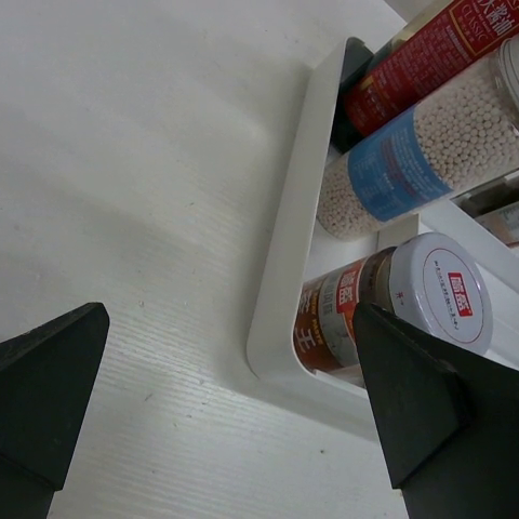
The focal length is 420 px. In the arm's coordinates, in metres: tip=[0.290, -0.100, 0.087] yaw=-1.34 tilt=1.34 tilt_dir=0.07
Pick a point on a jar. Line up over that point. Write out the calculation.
Jar: pixel (515, 107)
Where the gripper would land: (147, 350)
Offset right in the image ≈ 0.109 m
Offset up in the image ≈ 0.098 m
Image right, in the arm's axes = (cos(yaw), sin(yaw)) = (cos(-1.34), sin(-1.34)) = (0.229, -0.973)
Image up, in the arm's axes = (-sin(yaw), cos(yaw)) = (0.973, 0.229)
Move = offset right × image right + offset up × image up = 0.109 × (0.229, -0.973) + 0.098 × (0.973, 0.229) = (0.120, -0.084) m
New position = tip + move = (0.290, -0.100) + (0.120, -0.084) = (0.410, -0.184) m
Length of the move = √(0.120² + (-0.084)²) = 0.146 m
Lined up already (within 0.02 m)? 0.146 ≥ 0.02, so no
